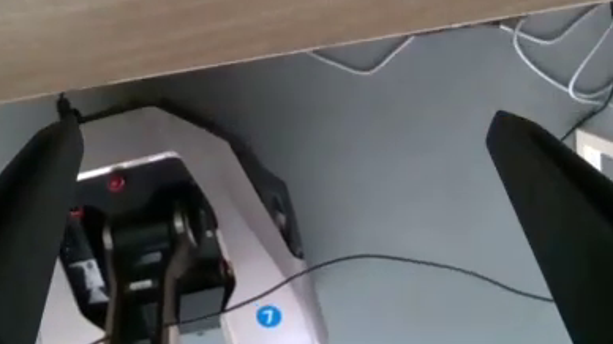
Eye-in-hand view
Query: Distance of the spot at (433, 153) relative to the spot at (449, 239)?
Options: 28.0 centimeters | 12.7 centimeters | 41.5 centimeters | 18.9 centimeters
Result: 18.9 centimeters
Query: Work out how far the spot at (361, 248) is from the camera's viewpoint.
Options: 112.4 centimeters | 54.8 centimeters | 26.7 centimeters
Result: 112.4 centimeters
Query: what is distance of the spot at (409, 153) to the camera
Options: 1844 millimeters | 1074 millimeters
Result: 1074 millimeters
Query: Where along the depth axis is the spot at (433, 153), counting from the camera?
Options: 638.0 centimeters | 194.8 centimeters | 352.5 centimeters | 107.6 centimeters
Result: 107.6 centimeters
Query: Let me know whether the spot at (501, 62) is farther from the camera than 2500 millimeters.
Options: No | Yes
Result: No
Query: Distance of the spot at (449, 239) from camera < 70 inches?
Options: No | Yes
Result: Yes
